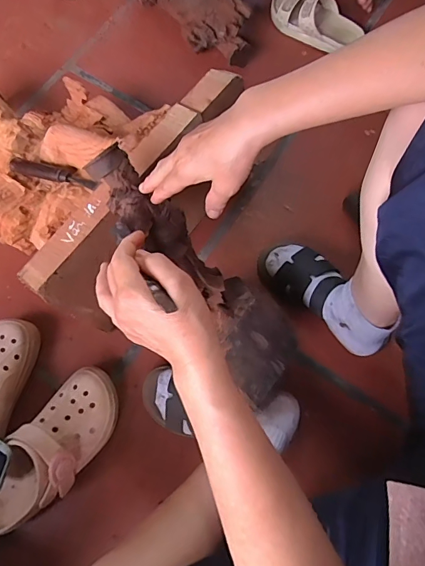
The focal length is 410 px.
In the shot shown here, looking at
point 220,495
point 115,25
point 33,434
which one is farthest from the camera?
point 115,25

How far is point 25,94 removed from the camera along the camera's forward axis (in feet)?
2.91

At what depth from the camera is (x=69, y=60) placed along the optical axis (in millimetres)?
865

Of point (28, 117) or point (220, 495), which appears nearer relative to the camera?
point (220, 495)

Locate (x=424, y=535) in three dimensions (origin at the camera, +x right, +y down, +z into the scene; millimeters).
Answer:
(113, 132, 231)

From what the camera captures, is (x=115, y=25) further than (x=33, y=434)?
Yes

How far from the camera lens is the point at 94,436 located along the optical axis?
63.0 cm

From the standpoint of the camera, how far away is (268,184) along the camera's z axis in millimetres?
741

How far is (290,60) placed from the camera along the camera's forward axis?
0.83 metres

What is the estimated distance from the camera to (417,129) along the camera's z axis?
0.996 ft

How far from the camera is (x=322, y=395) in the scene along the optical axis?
0.65 metres

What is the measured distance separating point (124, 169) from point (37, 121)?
376mm

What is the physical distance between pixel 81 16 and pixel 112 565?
1.06 meters

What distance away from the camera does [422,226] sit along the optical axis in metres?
0.32

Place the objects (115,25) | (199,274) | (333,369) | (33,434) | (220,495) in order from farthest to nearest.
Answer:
(115,25) > (333,369) > (33,434) > (199,274) > (220,495)

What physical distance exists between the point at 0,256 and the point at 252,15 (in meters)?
0.69

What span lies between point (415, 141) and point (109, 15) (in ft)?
2.94

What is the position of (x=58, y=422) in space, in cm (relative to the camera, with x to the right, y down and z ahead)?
(-22.2, 19.7, 62.3)

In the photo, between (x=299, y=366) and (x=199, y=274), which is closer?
(x=199, y=274)

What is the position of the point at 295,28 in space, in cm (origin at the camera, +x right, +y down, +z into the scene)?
(17.8, -55.0, 81.1)

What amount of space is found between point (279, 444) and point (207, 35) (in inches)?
29.25

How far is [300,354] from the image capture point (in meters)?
0.66

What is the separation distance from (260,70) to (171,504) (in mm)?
802
